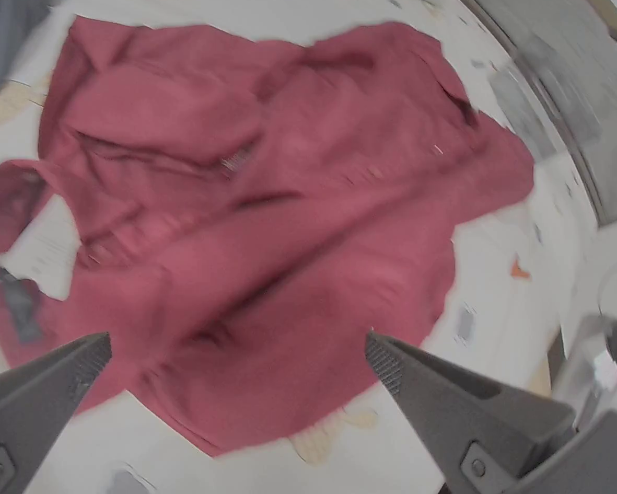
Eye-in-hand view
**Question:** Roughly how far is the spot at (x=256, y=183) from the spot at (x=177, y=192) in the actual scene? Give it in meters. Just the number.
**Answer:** 0.063

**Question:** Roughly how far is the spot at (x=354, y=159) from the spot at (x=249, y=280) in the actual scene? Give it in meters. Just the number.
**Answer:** 0.154

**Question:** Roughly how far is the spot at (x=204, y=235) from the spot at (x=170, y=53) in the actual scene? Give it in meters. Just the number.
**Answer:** 0.161

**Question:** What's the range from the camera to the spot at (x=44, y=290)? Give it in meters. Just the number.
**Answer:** 0.119

